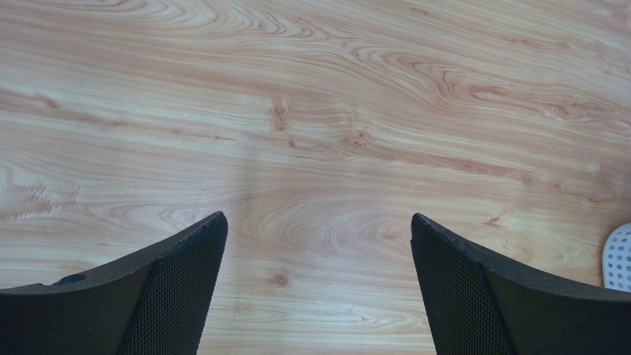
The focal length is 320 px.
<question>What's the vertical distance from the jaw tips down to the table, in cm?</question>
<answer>18.7 centimetres</answer>
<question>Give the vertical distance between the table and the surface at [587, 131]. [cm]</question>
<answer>0.0 centimetres</answer>
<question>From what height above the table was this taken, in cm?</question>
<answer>33.4 centimetres</answer>
